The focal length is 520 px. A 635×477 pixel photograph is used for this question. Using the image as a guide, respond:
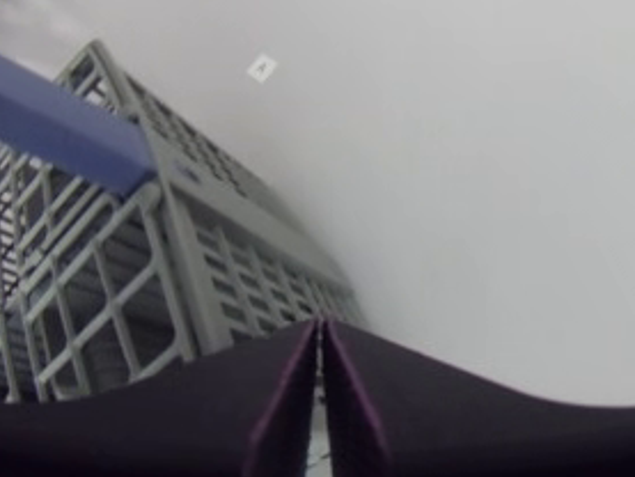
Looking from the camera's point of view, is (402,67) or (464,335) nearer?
(464,335)

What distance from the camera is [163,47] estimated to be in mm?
353

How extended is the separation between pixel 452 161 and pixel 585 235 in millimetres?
65

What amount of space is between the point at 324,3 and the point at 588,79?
0.529ft

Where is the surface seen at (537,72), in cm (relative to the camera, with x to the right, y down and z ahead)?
(9.8, -7.2, 20.8)

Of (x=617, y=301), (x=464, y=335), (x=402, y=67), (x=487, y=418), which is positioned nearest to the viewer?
(x=487, y=418)

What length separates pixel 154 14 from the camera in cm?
37.8

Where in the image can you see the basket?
(118, 244)

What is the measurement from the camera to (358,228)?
0.227m

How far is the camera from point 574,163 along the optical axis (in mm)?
189

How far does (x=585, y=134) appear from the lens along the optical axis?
189mm

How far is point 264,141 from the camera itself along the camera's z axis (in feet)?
0.889

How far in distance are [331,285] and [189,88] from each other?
0.189 metres

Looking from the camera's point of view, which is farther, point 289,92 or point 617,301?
point 289,92

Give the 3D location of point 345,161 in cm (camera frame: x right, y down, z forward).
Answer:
(1.3, -3.6, 24.2)

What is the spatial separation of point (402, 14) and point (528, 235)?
13.8cm

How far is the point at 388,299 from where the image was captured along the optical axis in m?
0.210

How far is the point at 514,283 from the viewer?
0.187 meters
